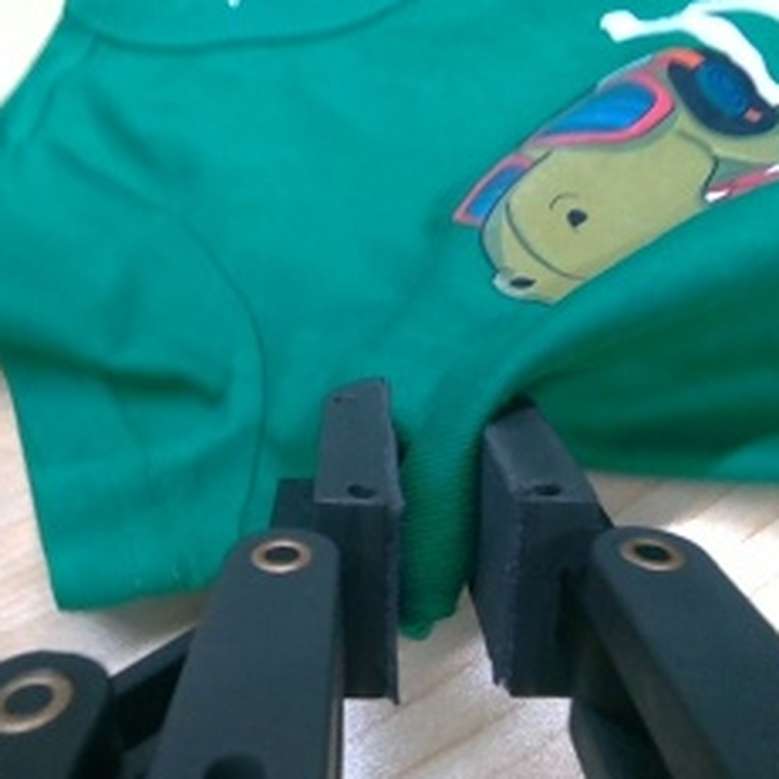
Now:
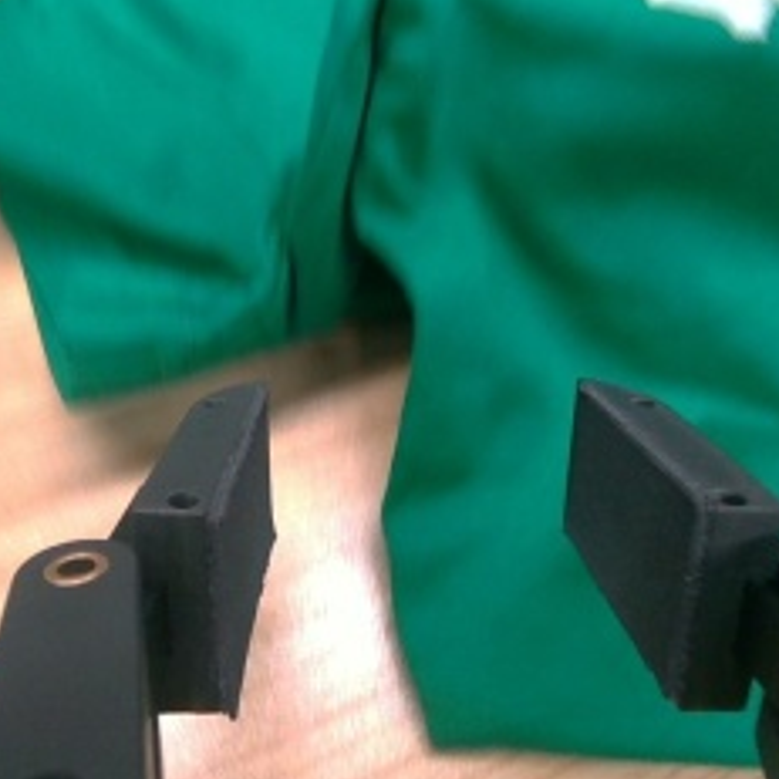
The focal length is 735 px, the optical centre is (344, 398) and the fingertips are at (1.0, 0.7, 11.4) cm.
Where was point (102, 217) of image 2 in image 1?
[93, 360]
